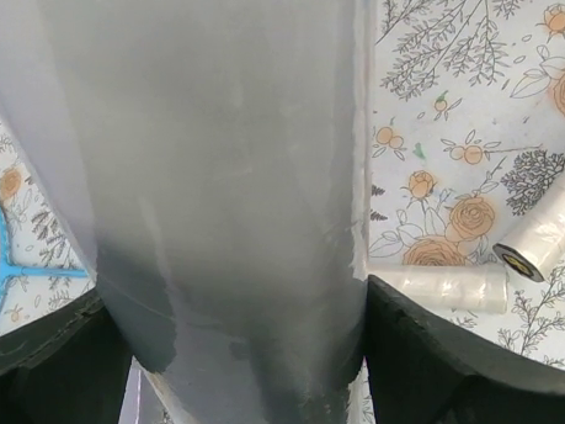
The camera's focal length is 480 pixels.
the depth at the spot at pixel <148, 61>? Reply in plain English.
Looking through the camera, the spot at pixel <148, 61> is about 2.4in away.
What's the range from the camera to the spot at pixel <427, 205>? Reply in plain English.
Seen from the camera, the spot at pixel <427, 205> lies at a depth of 13.1in.
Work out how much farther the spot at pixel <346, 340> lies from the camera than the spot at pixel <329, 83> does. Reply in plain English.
In this image, the spot at pixel <346, 340> is behind the spot at pixel <329, 83> by roughly 1.7in.
